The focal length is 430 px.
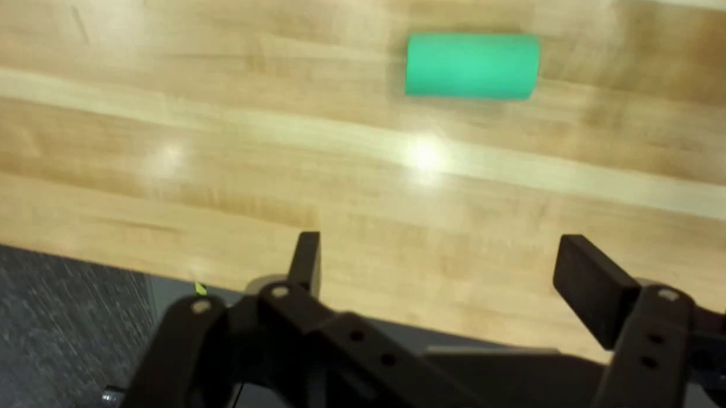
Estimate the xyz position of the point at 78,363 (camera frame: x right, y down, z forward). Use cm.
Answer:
(-152.0, 85.5, 229.8)

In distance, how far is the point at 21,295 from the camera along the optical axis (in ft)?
6.641

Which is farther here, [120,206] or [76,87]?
[120,206]

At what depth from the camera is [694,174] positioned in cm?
30.2

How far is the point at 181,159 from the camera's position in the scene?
0.354 m

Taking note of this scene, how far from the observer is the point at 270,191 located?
0.360 metres

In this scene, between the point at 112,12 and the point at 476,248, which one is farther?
the point at 476,248

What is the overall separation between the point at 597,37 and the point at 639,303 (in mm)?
207

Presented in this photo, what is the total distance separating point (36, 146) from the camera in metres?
0.365

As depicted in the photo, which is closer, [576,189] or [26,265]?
[576,189]

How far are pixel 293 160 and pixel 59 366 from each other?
272.0cm

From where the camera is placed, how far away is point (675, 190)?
0.310 m

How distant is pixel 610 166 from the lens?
1.003 feet

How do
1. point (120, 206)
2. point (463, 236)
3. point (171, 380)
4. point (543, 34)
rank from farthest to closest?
point (120, 206), point (463, 236), point (543, 34), point (171, 380)

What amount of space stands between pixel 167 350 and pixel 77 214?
38.8 cm

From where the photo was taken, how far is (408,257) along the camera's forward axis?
37.7 cm

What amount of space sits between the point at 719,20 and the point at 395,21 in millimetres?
185

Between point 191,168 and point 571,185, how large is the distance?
0.982ft

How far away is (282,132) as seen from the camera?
32.7 centimetres

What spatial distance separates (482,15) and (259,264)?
284 millimetres

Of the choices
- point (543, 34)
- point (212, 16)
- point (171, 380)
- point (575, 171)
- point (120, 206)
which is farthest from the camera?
point (120, 206)

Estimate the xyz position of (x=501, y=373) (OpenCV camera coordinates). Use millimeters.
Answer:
(28, 35, 88)

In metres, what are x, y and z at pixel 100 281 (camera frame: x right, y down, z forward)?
(-1.154, 0.342, 1.892)
